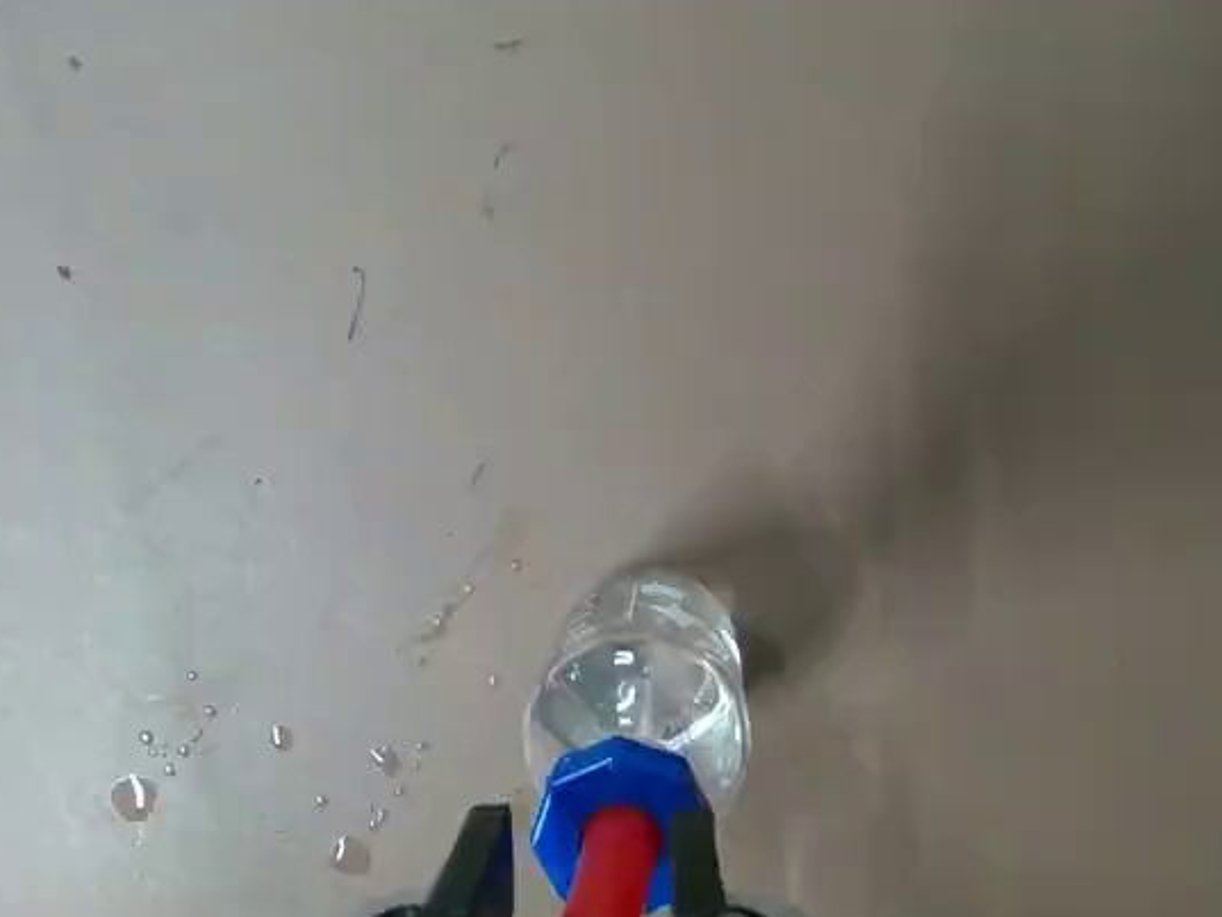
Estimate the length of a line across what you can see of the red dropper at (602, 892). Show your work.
True span: about 1.2 cm
Endpoints: (574, 884), (644, 904)
Span in the image = sqrt((644 - 574)^2 + (904 - 884)^2) = 73 px
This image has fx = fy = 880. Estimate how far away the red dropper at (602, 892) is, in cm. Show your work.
Distance from the camera = focal length * true span / span in the image = 880 * 1.2 / 73 = 14.5 cm
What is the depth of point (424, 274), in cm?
25.0
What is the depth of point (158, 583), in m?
0.275
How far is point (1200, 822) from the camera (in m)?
0.281
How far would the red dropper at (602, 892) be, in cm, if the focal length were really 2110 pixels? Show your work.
Distance from the camera = focal length * true span / span in the image = 2110 * 1.2 / 73 = 34.7 cm
